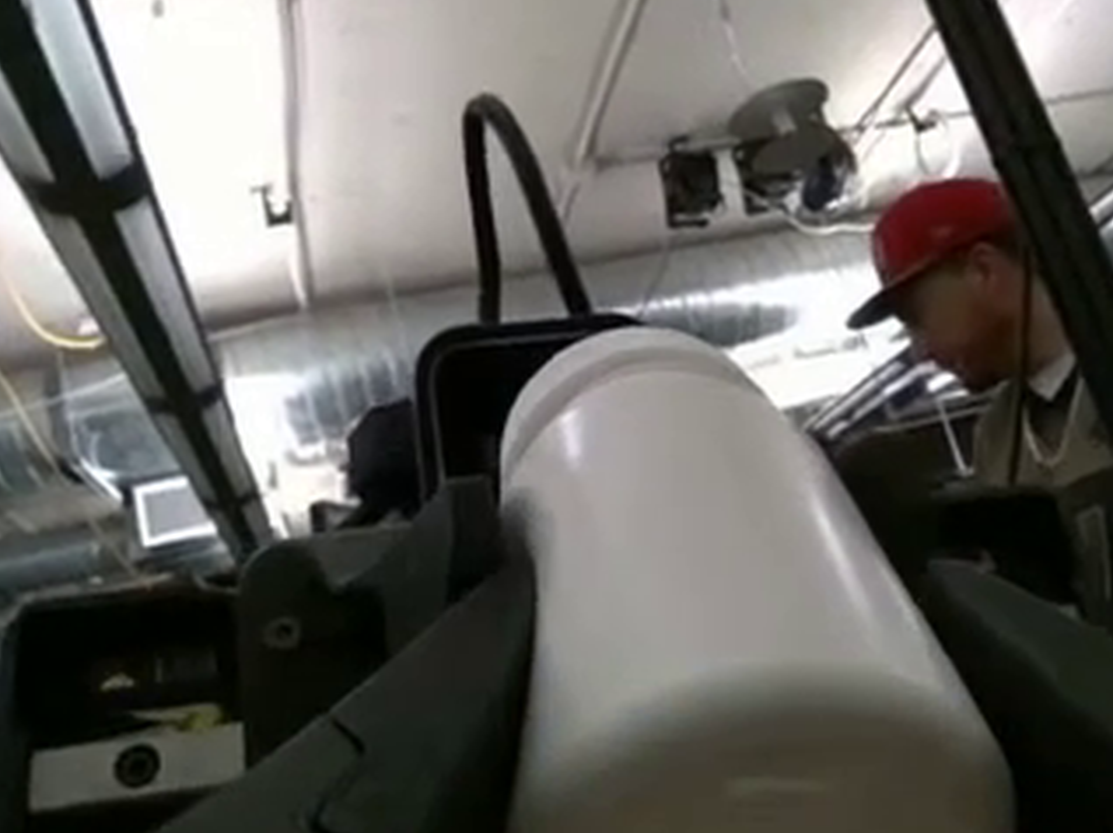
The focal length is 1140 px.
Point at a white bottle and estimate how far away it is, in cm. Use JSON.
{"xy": [712, 677], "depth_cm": 7.4}
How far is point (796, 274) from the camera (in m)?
4.702
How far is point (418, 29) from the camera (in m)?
3.216
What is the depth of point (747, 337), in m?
4.872
